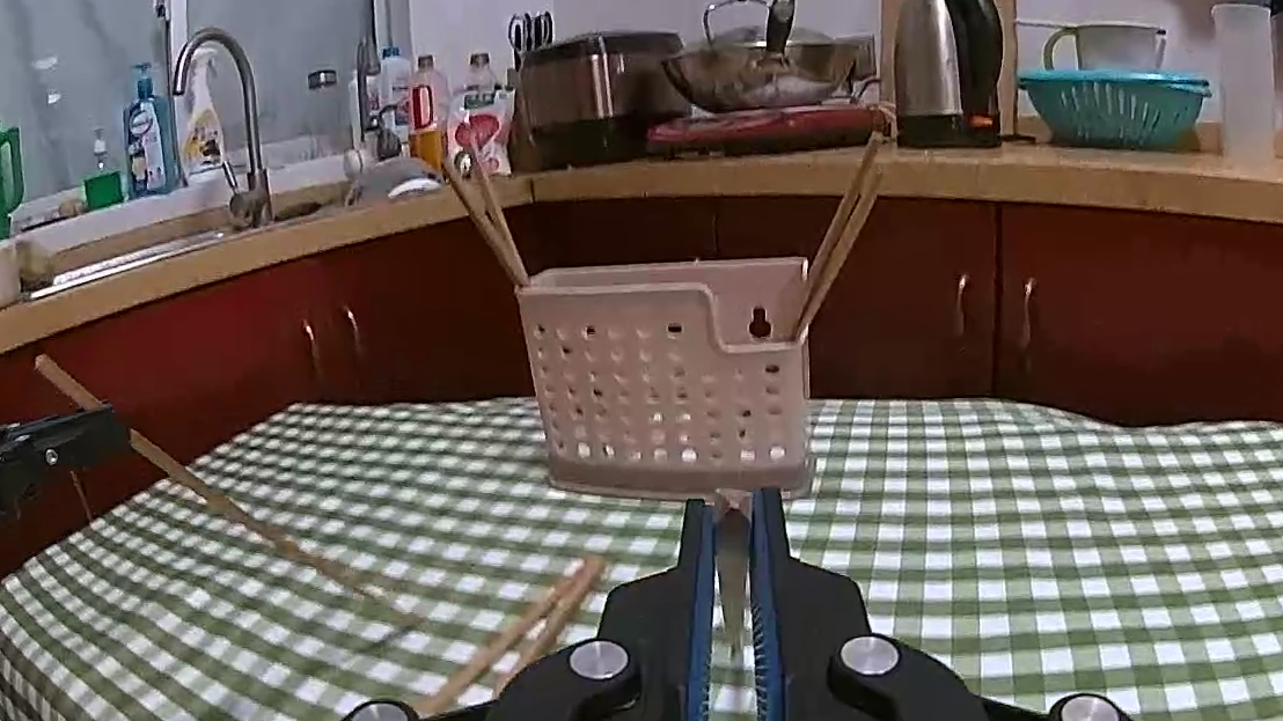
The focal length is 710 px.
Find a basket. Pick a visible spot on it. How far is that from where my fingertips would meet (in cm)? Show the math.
Where the fingertips would meet: pixel (734, 539), depth ≈ 12.9 cm
Basket: pixel (662, 380), depth ≈ 43.9 cm
Forward = object depth − fingertip depth = 43.9 − 12.9 = 31.0 cm
Right of the fingertips ≈ -4.2 cm
Down from the fingertips ≈ -1.4 cm
Straight-line distance = √(forward² + right² + down²) = √(31.0² + (-4.2)² + (-1.4)²) = 31.3 cm
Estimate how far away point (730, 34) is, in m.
0.981
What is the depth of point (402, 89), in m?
1.312
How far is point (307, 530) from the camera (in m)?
0.438
